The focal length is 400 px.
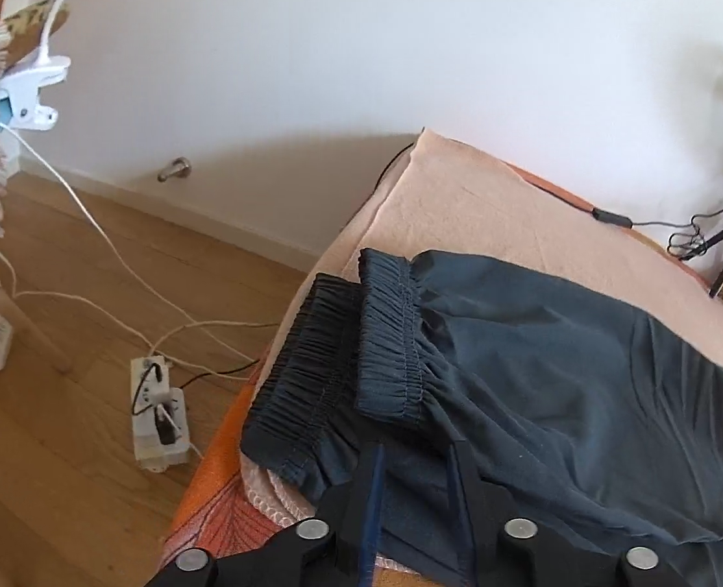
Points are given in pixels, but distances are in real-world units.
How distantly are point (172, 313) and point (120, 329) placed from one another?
0.10 meters

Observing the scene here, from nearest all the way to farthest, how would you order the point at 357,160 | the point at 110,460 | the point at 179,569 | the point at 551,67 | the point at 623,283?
the point at 179,569
the point at 623,283
the point at 110,460
the point at 551,67
the point at 357,160

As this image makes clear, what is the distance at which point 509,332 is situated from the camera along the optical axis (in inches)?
7.87

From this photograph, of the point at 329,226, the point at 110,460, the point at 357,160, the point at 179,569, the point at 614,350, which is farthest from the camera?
the point at 329,226

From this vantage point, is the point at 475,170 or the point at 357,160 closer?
the point at 475,170

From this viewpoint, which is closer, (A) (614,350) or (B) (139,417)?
(A) (614,350)

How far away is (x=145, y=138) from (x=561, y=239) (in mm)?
820

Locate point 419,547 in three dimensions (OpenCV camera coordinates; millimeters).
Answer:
(18, 86, 115)

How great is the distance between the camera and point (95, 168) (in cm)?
81.3

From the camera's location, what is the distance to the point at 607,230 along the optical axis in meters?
0.47

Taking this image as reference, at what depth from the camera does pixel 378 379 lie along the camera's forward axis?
0.452 ft

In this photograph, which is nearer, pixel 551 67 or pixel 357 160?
pixel 551 67

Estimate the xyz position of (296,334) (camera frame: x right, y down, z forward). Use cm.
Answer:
(-2.9, 1.8, 17.5)

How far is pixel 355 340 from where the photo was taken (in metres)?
0.17

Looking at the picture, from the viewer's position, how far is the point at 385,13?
0.51 meters

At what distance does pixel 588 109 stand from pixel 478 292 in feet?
1.58

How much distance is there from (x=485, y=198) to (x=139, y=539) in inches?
21.82

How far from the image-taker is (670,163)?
0.48m

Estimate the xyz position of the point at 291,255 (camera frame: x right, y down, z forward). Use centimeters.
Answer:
(-14.0, -7.6, 78.8)

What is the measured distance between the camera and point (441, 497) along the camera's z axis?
0.12 meters

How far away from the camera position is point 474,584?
0.06 m

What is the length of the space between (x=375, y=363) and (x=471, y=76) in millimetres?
549

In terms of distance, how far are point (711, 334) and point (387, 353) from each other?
45.7 centimetres
